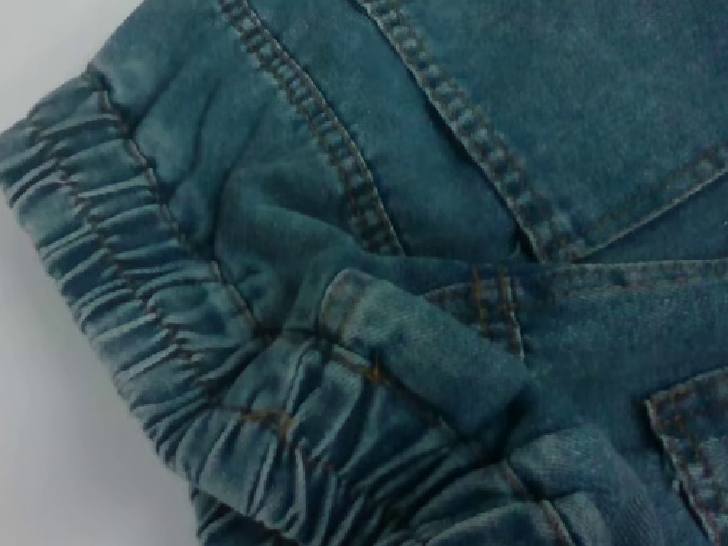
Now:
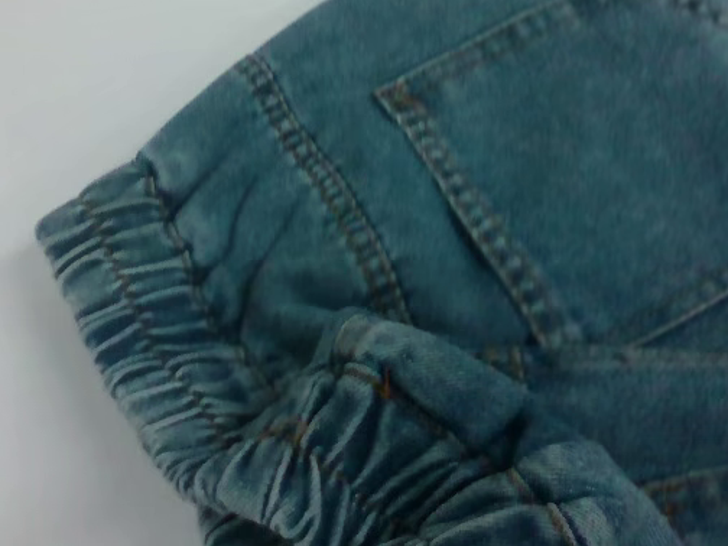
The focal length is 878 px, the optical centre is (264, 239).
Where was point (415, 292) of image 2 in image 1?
[393, 190]
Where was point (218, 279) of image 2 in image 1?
[186, 194]
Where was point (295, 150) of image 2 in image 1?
[258, 51]
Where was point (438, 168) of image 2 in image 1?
[412, 59]
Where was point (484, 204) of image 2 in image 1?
[463, 94]
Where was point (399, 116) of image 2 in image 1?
[368, 5]
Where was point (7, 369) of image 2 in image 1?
out of view
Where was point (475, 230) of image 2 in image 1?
[455, 123]
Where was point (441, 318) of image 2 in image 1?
[422, 219]
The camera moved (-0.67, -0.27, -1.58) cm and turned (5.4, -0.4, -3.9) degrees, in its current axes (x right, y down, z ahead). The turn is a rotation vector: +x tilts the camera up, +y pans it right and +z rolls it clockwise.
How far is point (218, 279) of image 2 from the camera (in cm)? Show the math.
Match in image 1: (186, 194)
Lens distortion: small
Without the rotation = (186, 194) rotated by (-5.4, 0.4, 3.9) degrees = (193, 272)
Shift in x = 193 − 218 = -25 px
Pixels from centre = 193 − 264 = -71 px
Depth = (focal length × move right − pixels from centre × move ahead) / shift = (878 × (-0.67) − (-71) × (-1.58)) / (-25) = (-588.26 − 112.18) / (-25) = -700.44 / (-25) = 28.0 cm
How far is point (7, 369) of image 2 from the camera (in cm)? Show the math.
Match in image 1: out of view, so can't triangulate
Depth ≈ 27.6 cm
